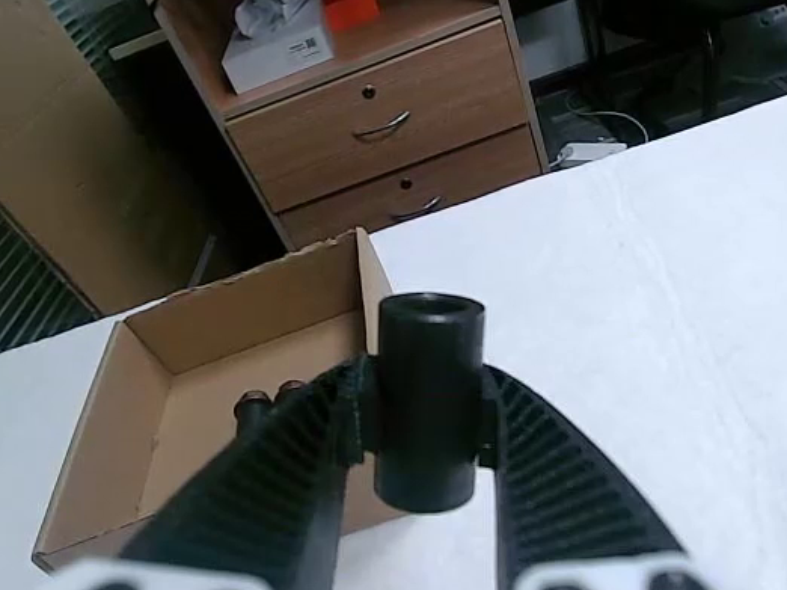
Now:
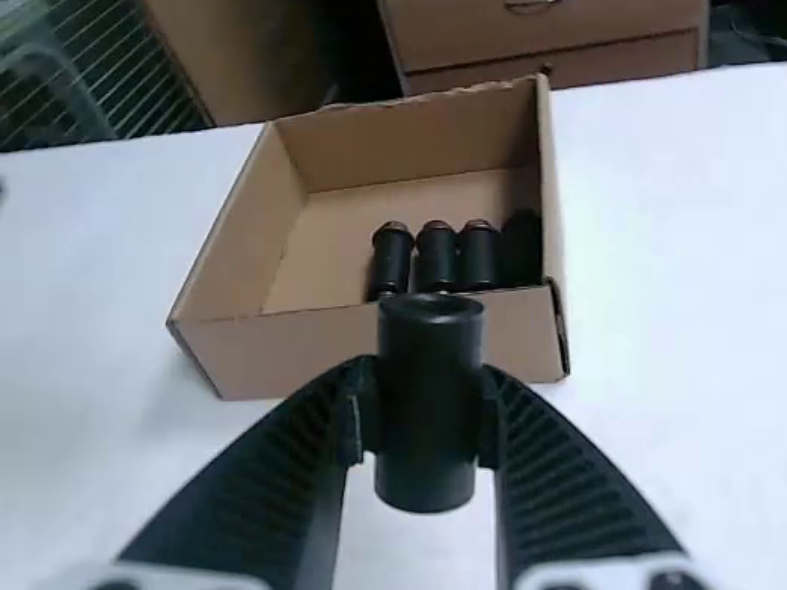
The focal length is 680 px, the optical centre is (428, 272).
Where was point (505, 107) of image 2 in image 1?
[336, 261]
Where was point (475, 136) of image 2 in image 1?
[316, 291]
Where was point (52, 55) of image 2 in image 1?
out of view
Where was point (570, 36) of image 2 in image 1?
[420, 152]
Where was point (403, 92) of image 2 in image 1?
[278, 231]
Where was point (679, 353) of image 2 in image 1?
hidden
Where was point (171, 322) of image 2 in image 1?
[36, 555]
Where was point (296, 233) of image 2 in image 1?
[164, 419]
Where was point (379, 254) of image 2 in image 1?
[241, 426]
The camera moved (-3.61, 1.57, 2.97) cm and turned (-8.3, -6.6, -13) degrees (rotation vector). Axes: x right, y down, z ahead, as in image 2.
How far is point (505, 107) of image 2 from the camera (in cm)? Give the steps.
Match in image 1: (336, 261)
Lens distortion: small
Without the rotation = (336, 261) rotated by (8.3, 6.6, 13) degrees = (430, 151)
Parallax in x = 430 - 505 = -75 px
Pixels from centre = 430 - 428 = 2 px
Depth = (focal length × move right - pixels from centre × move ahead) / parallax = (680 × (-3.61) - 2 × 2.97) / (-75) = (-2454.8 - 5.94) / (-75) = -2460.74 / (-75) = 32.8 cm
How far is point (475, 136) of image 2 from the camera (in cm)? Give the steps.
Match in image 1: (316, 291)
Lens distortion: small
Without the rotation = (316, 291) rotated by (8.3, 6.6, 13) degrees = (404, 176)
Parallax in x = 404 - 475 = -71 px
Pixels from centre = 404 - 428 = -24 px
Depth = (focal length × move right - pixels from centre × move ahead) / parallax = (680 × (-3.61) - (-24) × 2.97) / (-71) = (-2454.8 - (-71.28)) / (-71) = -2383.52 / (-71) = 33.6 cm
